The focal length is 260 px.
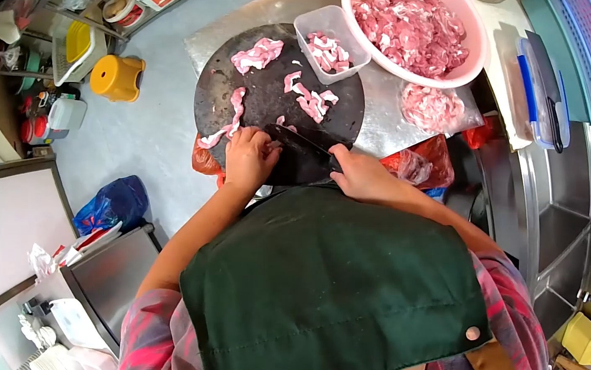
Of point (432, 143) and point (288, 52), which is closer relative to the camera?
point (288, 52)

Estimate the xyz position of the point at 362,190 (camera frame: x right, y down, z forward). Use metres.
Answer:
(0.098, 0.008, 0.370)

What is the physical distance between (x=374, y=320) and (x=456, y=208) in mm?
1207

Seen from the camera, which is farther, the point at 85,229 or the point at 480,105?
the point at 85,229

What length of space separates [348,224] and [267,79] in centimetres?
37.7

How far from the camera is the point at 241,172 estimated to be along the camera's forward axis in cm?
41.7

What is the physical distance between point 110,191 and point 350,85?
1.26 metres

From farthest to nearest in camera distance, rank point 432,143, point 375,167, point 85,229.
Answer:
point 85,229, point 432,143, point 375,167

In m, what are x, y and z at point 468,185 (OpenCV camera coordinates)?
(0.938, -0.019, 1.167)

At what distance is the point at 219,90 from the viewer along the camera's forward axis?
50.0 cm

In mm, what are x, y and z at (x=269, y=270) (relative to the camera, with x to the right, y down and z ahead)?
(-21, 67, 194)

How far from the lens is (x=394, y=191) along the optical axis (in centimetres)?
35.4

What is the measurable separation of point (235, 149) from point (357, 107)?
0.26 metres

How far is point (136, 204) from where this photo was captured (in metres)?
1.23

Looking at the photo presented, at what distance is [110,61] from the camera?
1.05 meters

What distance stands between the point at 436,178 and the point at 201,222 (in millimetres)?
860

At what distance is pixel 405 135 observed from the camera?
0.53 m

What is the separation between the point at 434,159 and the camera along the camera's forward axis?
89.1cm

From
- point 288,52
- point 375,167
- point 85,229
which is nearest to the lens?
point 375,167

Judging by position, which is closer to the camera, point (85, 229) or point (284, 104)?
point (284, 104)

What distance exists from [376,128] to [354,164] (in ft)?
0.68

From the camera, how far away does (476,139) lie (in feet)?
2.19

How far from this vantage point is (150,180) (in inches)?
52.70
